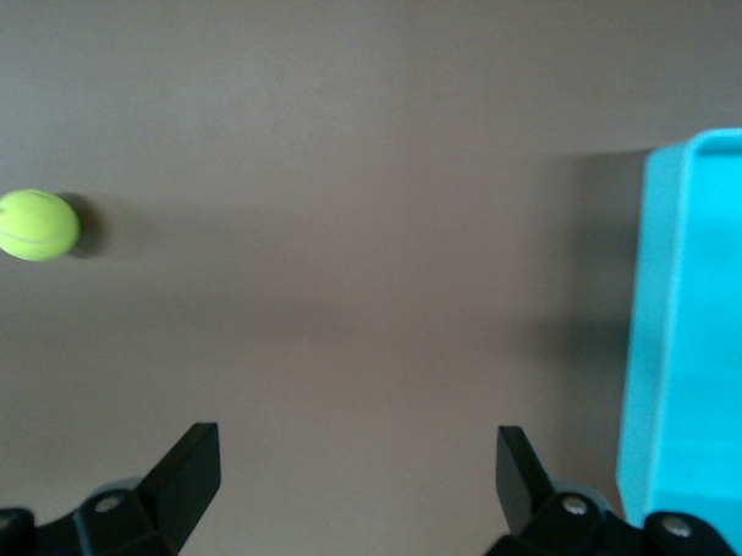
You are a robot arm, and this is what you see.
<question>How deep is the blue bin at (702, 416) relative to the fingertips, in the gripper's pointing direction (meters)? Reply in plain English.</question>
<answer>0.243m along the approach axis.</answer>
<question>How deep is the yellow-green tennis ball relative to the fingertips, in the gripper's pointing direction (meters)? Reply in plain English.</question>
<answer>0.272m along the approach axis.</answer>
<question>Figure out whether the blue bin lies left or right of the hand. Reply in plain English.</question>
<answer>right</answer>
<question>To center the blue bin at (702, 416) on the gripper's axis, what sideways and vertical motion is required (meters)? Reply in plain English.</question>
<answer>It's 0.289m to the right and 0.105m down in the gripper's frame.</answer>
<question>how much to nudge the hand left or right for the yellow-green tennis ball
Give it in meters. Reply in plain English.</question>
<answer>About 0.307m to the left, I think.</answer>
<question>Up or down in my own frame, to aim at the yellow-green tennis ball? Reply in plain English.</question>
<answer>Up, in the image.</answer>
